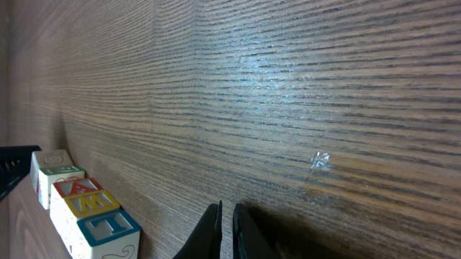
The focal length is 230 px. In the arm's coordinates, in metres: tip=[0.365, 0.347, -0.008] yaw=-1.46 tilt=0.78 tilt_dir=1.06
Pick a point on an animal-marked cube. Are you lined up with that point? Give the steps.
Animal-marked cube: pixel (108, 236)
Spot straight below the gripper: (237, 210)
Error right in the picture ≈ -0.084 m
Error up in the picture ≈ -0.031 m
Picture right, in the arm's axes = (cos(yaw), sin(yaw)) = (cos(-1.46), sin(-1.46)) = (0.111, -0.994)
Picture up, in the arm's axes = (-sin(yaw), cos(yaw)) = (0.994, 0.111)
Move = error right * picture right + error up * picture up = -0.084 * (0.111, -0.994) + (-0.031) * (0.994, 0.111) = (-0.040, 0.080) m
Goal = tip + move = (0.365, 0.347) + (-0.040, 0.080) = (0.325, 0.427) m
Distance to move = sqrt((-0.040)^2 + 0.080^2) = 0.089 m
Lined up (within 0.02 m)? 0.089 >= 0.02, so no
